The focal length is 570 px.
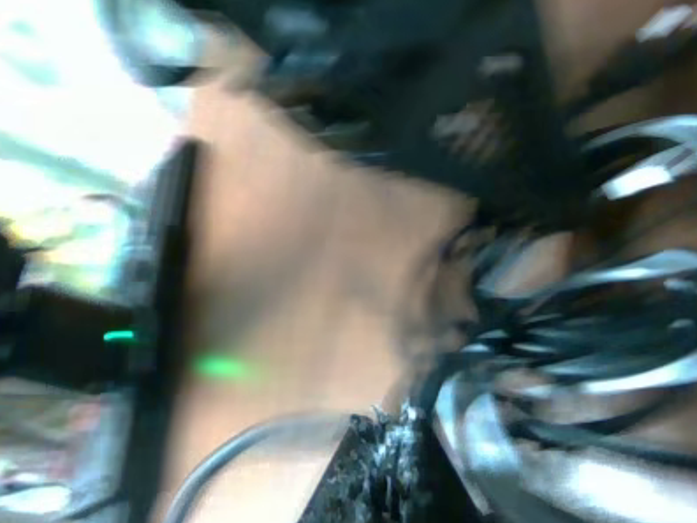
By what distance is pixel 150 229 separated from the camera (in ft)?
1.47

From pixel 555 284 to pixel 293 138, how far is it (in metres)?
0.24

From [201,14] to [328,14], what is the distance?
32 millimetres

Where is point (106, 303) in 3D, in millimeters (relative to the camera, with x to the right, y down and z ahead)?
(-159, 28, 384)

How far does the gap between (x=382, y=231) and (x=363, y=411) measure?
8.7cm

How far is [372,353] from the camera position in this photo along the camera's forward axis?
0.821 ft

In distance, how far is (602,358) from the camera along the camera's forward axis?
168 millimetres

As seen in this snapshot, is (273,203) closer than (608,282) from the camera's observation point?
No

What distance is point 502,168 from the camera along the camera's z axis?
159 millimetres

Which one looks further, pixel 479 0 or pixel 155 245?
pixel 155 245

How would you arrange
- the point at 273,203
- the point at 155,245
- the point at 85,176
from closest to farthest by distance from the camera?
the point at 273,203 < the point at 155,245 < the point at 85,176

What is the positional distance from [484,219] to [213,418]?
21.6 centimetres

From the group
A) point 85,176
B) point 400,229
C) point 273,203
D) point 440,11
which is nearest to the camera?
point 440,11

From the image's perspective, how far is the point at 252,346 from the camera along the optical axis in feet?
1.07

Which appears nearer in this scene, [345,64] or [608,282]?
[345,64]

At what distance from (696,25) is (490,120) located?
0.335 ft

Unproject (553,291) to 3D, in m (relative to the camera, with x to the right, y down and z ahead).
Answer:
(0.070, 0.010, 0.191)

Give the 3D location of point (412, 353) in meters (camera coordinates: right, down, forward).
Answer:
(0.026, 0.037, 0.232)

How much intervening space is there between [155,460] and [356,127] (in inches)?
11.19

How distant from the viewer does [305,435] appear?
0.860 feet

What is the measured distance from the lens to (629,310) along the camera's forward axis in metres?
0.17

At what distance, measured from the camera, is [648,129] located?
0.18 meters

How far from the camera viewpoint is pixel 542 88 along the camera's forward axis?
5.96 inches
